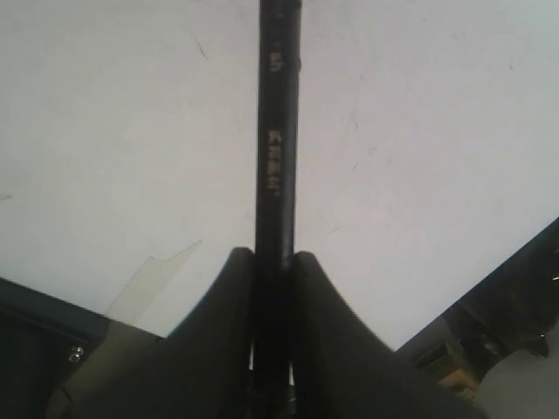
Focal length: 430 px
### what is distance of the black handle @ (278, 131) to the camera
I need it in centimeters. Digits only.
10.0

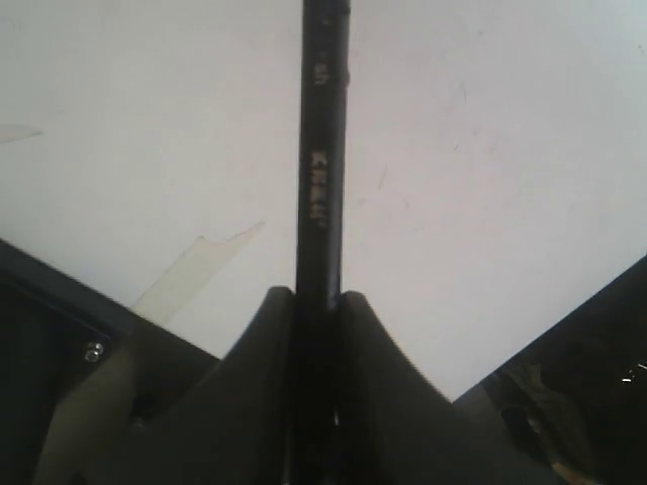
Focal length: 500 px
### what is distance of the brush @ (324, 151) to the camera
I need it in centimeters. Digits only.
10.0

